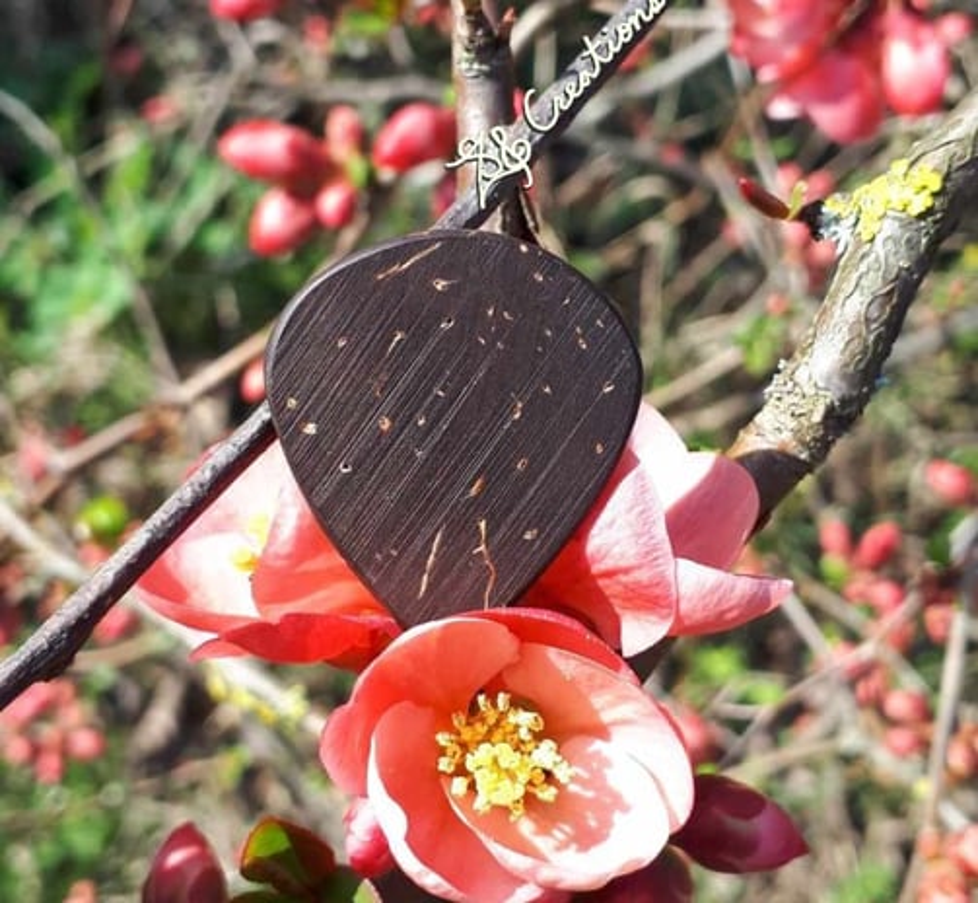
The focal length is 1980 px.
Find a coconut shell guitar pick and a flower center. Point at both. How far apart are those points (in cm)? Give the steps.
Coconut shell guitar pick: at (450, 411), depth ≈ 15.1 cm
Flower center: at (500, 756), depth ≈ 15.5 cm
Offset in the image plane ≈ 2.7 cm
Depth offset = 15.5 − 15.1 = 0.4 cm
Total distance = √(offset in the image plane² + depth offset²) = √(2.7² + 0.4²) = 2.7 cm
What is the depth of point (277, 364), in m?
0.151
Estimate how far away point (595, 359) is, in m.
0.153
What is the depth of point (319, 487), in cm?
15.2
